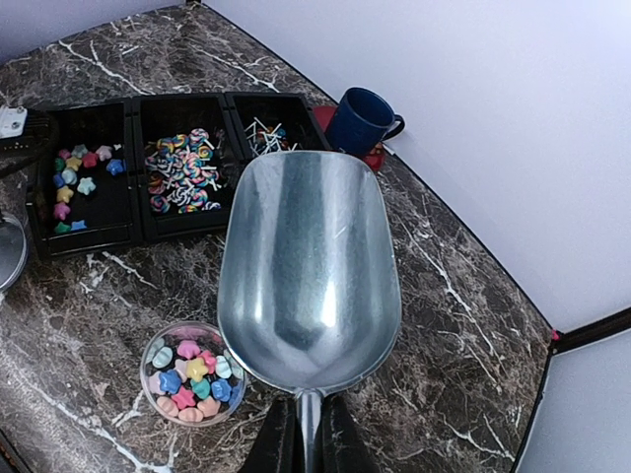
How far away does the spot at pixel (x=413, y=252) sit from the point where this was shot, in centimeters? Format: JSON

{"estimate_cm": 50.4}

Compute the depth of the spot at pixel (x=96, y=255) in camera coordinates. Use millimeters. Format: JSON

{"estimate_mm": 330}

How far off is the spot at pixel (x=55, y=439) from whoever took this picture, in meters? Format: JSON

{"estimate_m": 0.225}

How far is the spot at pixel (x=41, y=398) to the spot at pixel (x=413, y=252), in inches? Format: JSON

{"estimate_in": 20.6}

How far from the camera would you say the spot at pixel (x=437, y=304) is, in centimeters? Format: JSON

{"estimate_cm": 47.3}

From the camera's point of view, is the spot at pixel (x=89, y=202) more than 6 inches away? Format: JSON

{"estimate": true}

